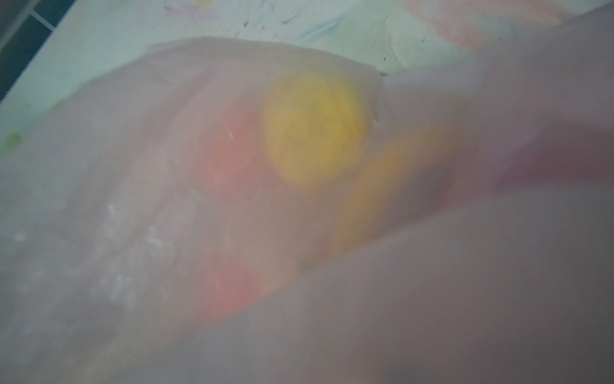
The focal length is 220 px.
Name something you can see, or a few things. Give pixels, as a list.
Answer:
- yellow round fruit (312, 130)

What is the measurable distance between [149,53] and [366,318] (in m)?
0.32

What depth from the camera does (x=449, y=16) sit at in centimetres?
19.1

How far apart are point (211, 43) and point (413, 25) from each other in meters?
0.20

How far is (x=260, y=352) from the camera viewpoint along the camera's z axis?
0.13 m

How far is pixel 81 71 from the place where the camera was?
0.811ft

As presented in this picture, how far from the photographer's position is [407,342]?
0.403 ft

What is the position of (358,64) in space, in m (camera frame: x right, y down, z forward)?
(0.041, -0.113, 0.191)

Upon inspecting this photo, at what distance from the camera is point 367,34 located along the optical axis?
19.9 cm

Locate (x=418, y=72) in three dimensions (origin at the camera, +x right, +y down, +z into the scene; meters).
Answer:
(0.089, -0.101, 0.182)

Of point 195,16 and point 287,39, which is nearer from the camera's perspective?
point 287,39

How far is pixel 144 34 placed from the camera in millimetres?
245

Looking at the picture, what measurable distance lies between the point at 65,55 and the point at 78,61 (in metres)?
0.02

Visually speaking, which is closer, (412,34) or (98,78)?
(412,34)

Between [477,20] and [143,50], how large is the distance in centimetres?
33.4

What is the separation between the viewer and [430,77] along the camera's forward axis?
7.08 inches

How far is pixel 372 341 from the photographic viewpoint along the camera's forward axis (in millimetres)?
127
